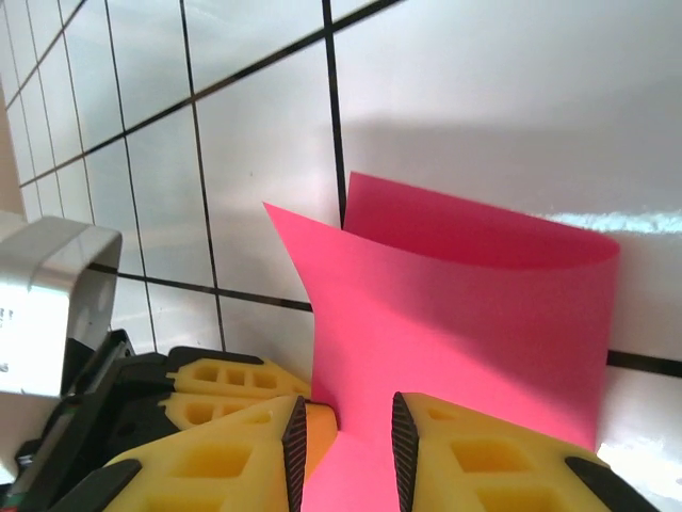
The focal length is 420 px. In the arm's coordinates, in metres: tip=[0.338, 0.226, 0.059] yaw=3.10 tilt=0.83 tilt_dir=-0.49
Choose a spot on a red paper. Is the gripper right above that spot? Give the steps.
Red paper: at (465, 303)
Where the gripper would land: (458, 358)
Error right in the picture ≈ 0.002 m
Error up in the picture ≈ 0.017 m
Picture right, in the arm's axes = (cos(yaw), sin(yaw)) = (cos(3.10), sin(3.10)) = (-0.999, 0.042)
Picture up, in the arm's axes = (-sin(yaw), cos(yaw)) = (-0.042, -0.999)
Move = error right × picture right + error up × picture up = 0.002 × (-0.999, 0.042) + 0.017 × (-0.042, -0.999) = (-0.003, -0.017) m
Target = tip + move = (0.338, 0.226) + (-0.003, -0.017) = (0.335, 0.209) m
Length of the move = √((-0.003)² + (-0.017)²) = 0.017 m
Lined up (within 0.02 m)? 0.017 < 0.02, so yes
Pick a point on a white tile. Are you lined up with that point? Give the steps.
White tile: at (271, 157)
Where the gripper would land: (458, 358)
Error right in the picture ≈ -0.087 m
Error up in the picture ≈ 0.066 m
Picture right, in the arm's axes = (cos(yaw), sin(yaw)) = (cos(3.10), sin(3.10)) = (-0.999, 0.042)
Picture up, in the arm's axes = (-sin(yaw), cos(yaw)) = (-0.042, -0.999)
Move = error right × picture right + error up × picture up = -0.087 × (-0.999, 0.042) + 0.066 × (-0.042, -0.999) = (0.084, -0.070) m
Target = tip + move = (0.338, 0.226) + (0.084, -0.070) = (0.422, 0.156) m
Length of the move = √(0.084² + (-0.070)²) = 0.109 m
Lined up (within 0.02 m)? 0.109 ≥ 0.02, so no
